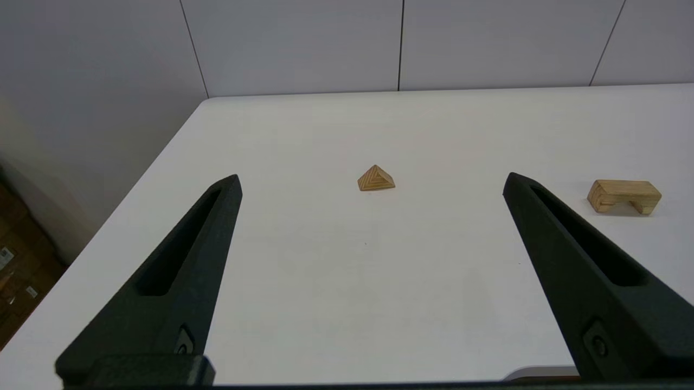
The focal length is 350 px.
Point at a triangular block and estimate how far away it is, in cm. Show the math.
Pixel: (374, 180)
Opposite edges: (358, 179), (389, 175)
Apparent size = sqrt((389 - 358)^2 + (179 - 175)^2) = 31 px
Real size: about 4.2 cm
Depth = focal length * real size / apparent size = 350 * 4.2 / 31 = 47.4 cm
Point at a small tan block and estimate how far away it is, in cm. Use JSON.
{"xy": [610, 191], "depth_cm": 40.1}
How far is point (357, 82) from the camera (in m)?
0.707
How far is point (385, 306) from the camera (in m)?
0.329
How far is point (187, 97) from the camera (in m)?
0.731
